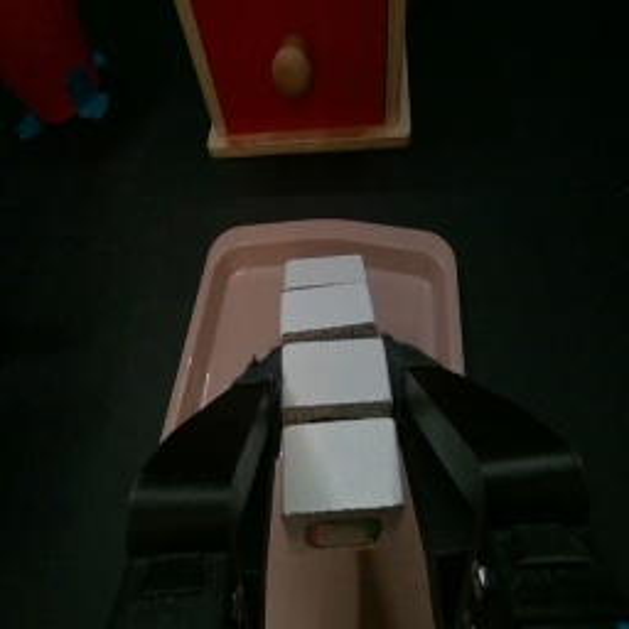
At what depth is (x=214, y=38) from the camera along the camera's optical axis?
236 millimetres

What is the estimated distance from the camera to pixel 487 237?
235 mm

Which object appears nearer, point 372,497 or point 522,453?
point 522,453

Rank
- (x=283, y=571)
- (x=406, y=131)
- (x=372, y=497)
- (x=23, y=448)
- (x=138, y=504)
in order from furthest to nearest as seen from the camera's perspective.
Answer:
(x=406, y=131) → (x=23, y=448) → (x=283, y=571) → (x=372, y=497) → (x=138, y=504)

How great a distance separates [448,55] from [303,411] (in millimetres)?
289

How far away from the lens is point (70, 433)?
0.718 feet

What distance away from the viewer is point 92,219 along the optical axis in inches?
11.41

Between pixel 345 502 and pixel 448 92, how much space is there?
0.885ft

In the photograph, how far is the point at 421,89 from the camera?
0.300 meters

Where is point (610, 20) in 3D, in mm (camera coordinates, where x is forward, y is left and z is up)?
(302, -232, 173)

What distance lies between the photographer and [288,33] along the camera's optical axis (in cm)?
23.1

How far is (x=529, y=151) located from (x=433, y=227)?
82 millimetres

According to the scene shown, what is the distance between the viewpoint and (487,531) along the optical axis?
0.073m

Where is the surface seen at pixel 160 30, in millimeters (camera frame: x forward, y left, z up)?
(393, 160, 218)

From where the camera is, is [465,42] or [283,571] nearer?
[283,571]

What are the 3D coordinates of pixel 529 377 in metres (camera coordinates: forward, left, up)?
(0.197, -0.109, -0.024)

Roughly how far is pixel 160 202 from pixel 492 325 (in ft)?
0.772

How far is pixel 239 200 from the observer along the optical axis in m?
0.276

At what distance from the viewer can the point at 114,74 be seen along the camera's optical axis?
1.206 feet

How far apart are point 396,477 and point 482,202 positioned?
0.612 ft

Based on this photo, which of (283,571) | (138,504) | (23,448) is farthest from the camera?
(23,448)

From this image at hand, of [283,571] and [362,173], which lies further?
[362,173]

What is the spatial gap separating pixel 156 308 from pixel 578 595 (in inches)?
9.34
